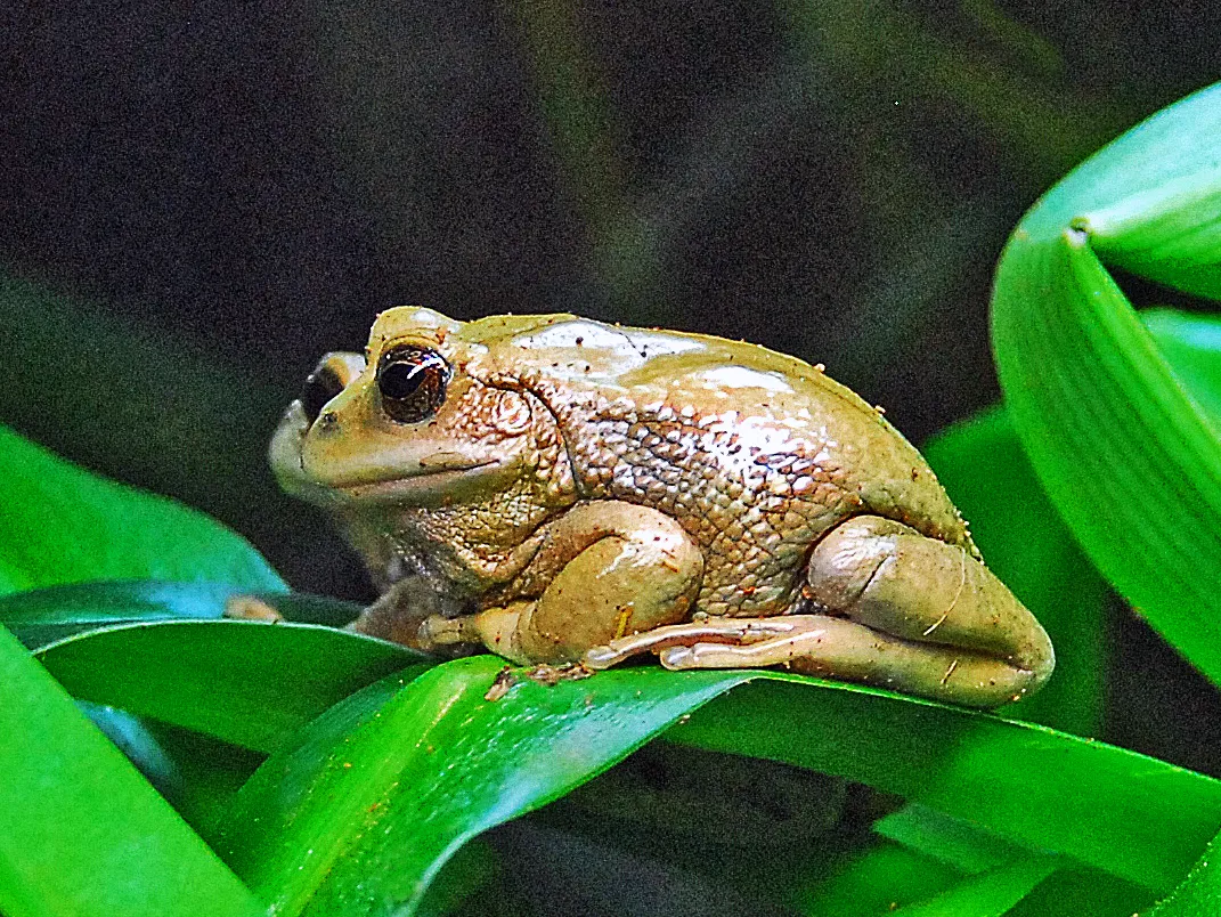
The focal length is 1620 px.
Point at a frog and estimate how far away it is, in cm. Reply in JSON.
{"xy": [649, 508], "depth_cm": 14.5}
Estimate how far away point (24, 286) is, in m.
0.19
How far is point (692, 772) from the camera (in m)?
0.15
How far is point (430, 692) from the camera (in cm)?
11.8
